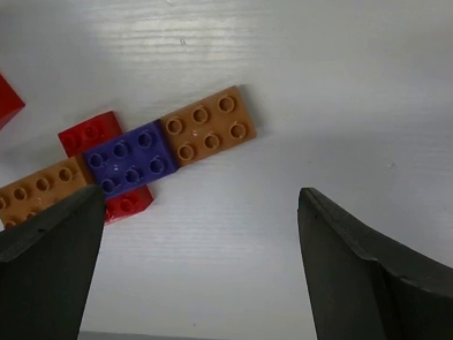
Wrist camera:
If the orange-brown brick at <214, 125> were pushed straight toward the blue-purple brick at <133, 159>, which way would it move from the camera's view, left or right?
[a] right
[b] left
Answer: b
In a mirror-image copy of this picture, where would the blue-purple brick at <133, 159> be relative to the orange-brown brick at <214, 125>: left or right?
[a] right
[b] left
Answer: a
